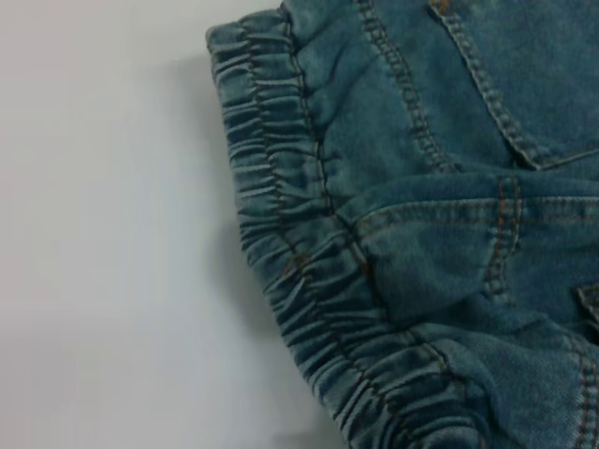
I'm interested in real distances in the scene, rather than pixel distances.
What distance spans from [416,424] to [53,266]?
0.17 metres

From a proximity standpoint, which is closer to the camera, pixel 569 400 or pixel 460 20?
pixel 569 400

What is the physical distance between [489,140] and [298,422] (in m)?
0.17

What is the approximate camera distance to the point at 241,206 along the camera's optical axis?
0.27m

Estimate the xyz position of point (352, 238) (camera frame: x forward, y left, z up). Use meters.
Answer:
(0.261, -0.027, -0.005)

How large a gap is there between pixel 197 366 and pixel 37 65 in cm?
18.5

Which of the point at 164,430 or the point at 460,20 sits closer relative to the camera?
the point at 164,430

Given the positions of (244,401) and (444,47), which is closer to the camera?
(244,401)

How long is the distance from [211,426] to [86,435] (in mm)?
51

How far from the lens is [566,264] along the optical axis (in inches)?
10.33

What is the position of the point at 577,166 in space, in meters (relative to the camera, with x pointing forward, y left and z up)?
(0.280, -0.139, 0.029)

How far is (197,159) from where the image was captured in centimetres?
28.8

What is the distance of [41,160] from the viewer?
28.7 centimetres

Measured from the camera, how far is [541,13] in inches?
12.58

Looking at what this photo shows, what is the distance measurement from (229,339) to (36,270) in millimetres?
95

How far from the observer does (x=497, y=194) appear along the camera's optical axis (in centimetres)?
26.4

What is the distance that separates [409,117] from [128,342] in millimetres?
175

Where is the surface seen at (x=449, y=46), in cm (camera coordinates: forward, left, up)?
(31.2, -8.5, 9.8)

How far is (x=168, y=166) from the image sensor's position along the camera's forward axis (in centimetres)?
28.6

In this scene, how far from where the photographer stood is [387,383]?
9.07 inches

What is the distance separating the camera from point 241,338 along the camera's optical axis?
0.25m
